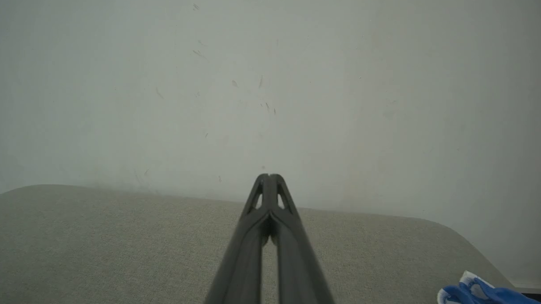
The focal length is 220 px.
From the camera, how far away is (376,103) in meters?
0.470

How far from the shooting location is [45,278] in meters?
0.268

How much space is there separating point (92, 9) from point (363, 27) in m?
0.595

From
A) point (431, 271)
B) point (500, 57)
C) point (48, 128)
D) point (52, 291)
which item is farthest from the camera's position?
point (48, 128)

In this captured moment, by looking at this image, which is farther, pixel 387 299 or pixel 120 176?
pixel 120 176

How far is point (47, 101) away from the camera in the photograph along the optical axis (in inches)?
22.45

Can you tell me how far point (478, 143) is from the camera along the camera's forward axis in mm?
468

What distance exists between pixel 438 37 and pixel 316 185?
40.1 centimetres

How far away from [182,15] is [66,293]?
20.10 inches

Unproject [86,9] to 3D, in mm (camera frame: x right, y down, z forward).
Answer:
(-420, -325, 474)

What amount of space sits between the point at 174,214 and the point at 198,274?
15.8 centimetres

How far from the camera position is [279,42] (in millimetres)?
452

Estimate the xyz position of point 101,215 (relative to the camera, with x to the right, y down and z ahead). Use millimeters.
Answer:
(-318, 119, 402)

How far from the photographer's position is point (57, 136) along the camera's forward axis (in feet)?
1.996

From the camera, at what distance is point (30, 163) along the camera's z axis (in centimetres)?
66.5

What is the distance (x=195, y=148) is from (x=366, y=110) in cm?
42.0

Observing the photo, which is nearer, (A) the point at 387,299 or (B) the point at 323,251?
(A) the point at 387,299

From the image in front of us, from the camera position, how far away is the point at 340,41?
438mm

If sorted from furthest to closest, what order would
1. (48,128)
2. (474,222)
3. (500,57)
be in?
1. (48,128)
2. (474,222)
3. (500,57)

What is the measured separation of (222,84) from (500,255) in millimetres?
843

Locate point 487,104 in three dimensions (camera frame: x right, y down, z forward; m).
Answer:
(0.457, -0.099, 0.440)

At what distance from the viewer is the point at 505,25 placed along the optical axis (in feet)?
1.279

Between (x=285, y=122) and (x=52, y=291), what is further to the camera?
(x=285, y=122)
